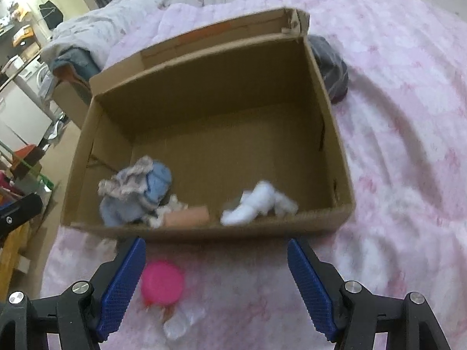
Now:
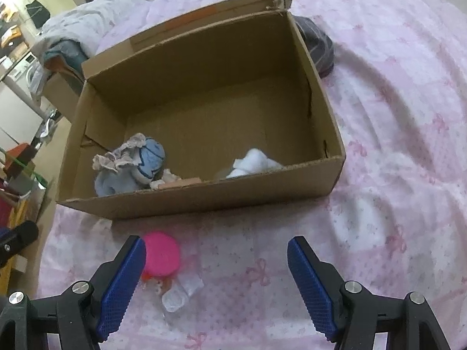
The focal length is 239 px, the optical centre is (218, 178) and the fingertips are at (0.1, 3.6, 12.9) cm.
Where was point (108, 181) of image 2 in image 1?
[114, 205]
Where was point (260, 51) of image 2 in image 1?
[273, 77]
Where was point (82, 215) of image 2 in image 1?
[87, 234]
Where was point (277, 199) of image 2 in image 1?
[283, 234]
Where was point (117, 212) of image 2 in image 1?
[122, 236]
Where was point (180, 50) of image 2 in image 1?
[191, 71]
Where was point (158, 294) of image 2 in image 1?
[160, 320]
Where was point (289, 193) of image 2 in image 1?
[296, 230]
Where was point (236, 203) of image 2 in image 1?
[242, 238]
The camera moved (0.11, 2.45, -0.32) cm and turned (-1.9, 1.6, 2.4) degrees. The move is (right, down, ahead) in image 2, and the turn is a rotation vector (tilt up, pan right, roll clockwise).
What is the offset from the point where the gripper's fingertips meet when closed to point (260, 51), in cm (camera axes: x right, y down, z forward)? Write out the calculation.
In image 1: (273, 77)
Lens distortion: too large to triangulate
Depth by eye ≈ 26.0 cm
Right of the camera ≈ 5.2 cm
Down from the camera ≈ -15.6 cm
From the fingertips = (right, down, depth) - fingertips = (5.2, -15.6, 26.0) - (0.1, 3.6, 12.9) = (5.1, -19.2, 13.1) cm
Between the fingers? no
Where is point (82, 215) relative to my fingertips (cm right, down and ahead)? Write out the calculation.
In image 1: (87, 234)
Lens distortion: too large to triangulate
Depth by eye ≈ 30.8 cm
Right of the camera ≈ -19.9 cm
Down from the camera ≈ 5.4 cm
From the fingertips = (right, down, depth) - fingertips = (-19.9, 5.4, 30.8) - (0.1, 3.6, 12.9) = (-20.0, 1.8, 17.9) cm
Between the fingers? no
